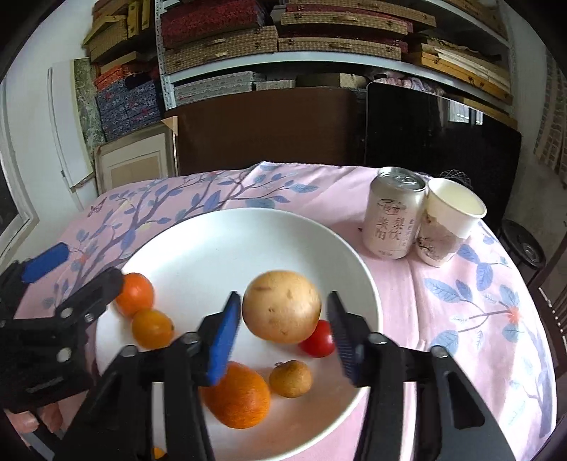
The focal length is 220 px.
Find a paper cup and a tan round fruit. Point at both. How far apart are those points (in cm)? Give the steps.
Paper cup: pixel (453, 209), depth ≈ 15.8 cm
Tan round fruit: pixel (280, 303), depth ≈ 9.8 cm
Gap in the image plane ≈ 17.0 cm
Depth gap = 15.8 - 9.8 = 6.0 cm
Distance = √(gap in the image plane² + depth gap²) = √(17.0² + 6.0²) = 18.0 cm
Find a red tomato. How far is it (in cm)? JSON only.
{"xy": [319, 344], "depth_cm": 14.0}
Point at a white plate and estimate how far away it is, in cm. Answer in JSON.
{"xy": [211, 255], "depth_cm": 24.0}
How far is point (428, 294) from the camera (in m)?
0.18
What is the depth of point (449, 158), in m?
0.73
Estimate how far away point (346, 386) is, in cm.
11.7
